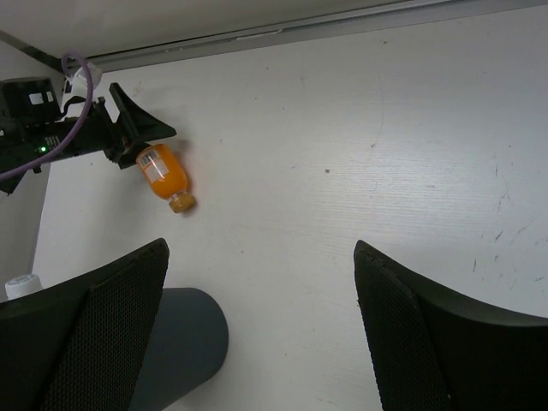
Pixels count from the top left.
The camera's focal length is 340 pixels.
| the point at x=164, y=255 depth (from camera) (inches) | 5.7 |
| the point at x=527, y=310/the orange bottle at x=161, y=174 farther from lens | orange bottle at x=161, y=174 |
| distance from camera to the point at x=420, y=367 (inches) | 3.2 |
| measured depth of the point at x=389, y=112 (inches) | 18.7 |
